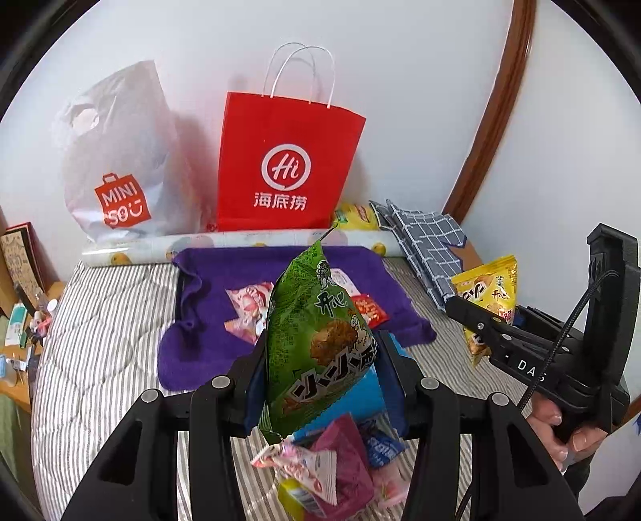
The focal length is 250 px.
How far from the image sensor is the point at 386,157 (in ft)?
1.803

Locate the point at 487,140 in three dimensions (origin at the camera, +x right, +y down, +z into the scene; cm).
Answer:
(48.2, -39.5, 53.6)

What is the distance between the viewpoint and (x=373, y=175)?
0.577 m

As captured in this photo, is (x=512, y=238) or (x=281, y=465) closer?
(x=281, y=465)

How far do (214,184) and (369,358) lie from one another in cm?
48.9

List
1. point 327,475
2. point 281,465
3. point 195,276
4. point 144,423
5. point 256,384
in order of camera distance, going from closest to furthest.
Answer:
1. point 144,423
2. point 256,384
3. point 327,475
4. point 281,465
5. point 195,276

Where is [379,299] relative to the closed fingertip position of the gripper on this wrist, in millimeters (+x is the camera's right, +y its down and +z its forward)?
(91, 10, 274)

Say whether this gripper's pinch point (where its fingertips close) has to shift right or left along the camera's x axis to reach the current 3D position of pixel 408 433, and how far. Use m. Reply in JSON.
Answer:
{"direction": "right", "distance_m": 0.026}

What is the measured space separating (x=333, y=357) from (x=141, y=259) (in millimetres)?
380

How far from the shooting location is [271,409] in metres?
0.087

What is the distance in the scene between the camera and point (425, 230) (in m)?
0.580

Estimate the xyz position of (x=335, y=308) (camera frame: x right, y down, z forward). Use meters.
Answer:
(0.004, 0.014, 0.094)

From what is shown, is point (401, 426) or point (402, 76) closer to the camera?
point (401, 426)

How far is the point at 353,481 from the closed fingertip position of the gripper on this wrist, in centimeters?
13.3

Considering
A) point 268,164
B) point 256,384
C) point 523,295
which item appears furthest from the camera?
point 523,295

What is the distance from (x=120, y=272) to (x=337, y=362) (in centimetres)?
40.4

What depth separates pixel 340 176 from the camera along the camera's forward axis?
16.60 inches

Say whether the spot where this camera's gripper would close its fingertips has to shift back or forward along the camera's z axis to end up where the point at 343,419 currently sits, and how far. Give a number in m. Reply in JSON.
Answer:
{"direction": "forward", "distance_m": 0.052}

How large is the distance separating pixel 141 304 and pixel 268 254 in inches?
8.69

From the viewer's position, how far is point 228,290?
1.063ft

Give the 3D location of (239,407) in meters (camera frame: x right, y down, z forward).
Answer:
(-0.027, 0.043, 0.066)

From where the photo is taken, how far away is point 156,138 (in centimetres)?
24.5

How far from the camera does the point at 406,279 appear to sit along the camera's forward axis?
0.496m

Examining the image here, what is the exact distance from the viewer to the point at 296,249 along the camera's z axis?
41.9 cm

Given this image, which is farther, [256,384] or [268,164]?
[268,164]

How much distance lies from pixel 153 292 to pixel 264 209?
0.787ft

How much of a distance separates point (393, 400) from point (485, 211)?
75.6 cm
